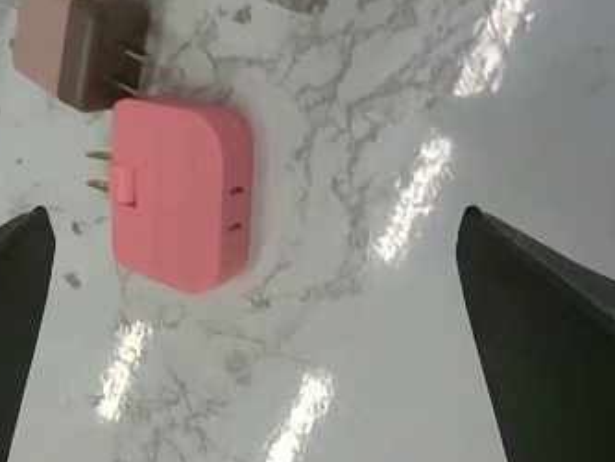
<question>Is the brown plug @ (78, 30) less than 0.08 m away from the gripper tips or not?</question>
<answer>No.</answer>
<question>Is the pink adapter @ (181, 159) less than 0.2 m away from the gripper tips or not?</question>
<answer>Yes.</answer>
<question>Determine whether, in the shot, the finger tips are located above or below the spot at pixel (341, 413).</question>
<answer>Above.</answer>
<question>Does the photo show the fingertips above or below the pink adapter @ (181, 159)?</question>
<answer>Below.</answer>
